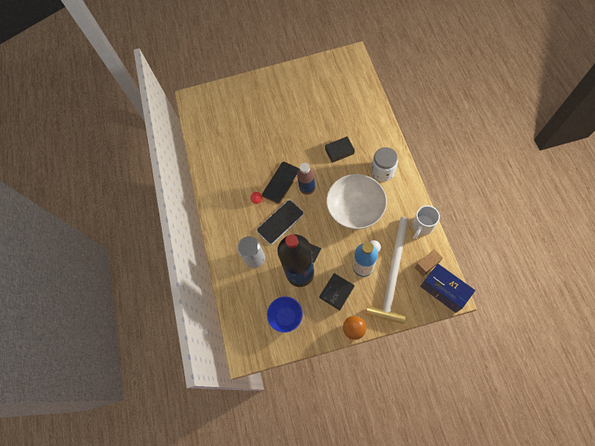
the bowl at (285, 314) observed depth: 1.30 m
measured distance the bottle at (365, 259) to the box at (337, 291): 0.16 m
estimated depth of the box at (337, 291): 1.29 m
